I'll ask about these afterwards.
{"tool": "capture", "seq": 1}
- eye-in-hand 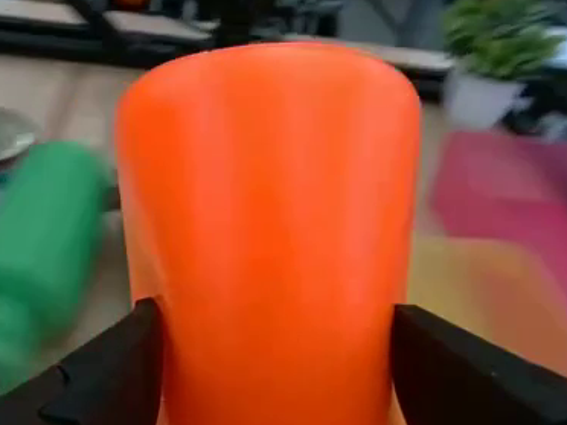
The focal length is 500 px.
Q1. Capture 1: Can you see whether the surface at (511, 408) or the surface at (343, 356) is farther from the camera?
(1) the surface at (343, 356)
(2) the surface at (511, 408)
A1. 1

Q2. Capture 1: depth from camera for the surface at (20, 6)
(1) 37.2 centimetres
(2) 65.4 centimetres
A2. 2

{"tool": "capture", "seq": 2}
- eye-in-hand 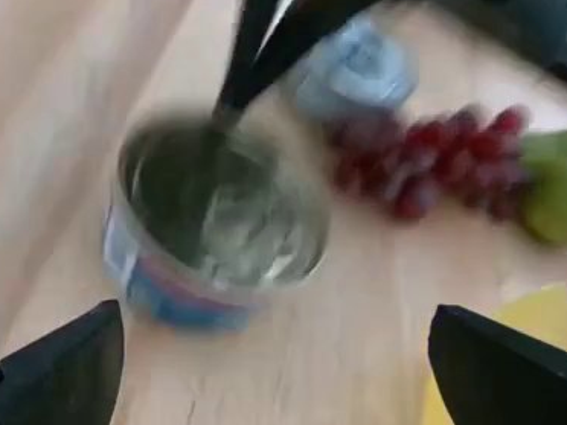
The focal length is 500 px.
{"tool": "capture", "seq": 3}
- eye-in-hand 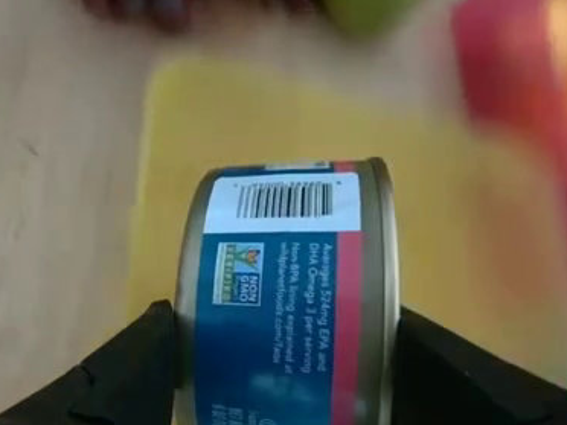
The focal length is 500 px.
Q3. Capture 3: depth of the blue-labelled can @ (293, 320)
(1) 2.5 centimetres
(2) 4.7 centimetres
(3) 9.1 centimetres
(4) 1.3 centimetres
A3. 3

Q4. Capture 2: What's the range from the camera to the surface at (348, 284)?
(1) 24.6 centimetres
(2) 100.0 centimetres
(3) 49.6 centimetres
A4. 1

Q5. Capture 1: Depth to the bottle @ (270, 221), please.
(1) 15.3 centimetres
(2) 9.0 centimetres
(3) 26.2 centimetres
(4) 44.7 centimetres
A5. 2

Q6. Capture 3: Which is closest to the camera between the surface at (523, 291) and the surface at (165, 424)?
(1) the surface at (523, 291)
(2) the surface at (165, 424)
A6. 2

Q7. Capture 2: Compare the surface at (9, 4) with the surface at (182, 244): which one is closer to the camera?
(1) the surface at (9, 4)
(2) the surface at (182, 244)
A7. 2

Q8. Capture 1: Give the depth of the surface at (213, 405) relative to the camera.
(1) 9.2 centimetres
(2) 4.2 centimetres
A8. 1

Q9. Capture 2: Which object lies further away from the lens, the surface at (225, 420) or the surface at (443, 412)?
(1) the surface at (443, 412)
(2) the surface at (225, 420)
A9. 1

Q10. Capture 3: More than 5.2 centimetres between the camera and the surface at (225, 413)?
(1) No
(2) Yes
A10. 2

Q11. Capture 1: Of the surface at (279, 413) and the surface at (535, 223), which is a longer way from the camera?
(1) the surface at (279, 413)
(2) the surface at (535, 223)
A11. 2

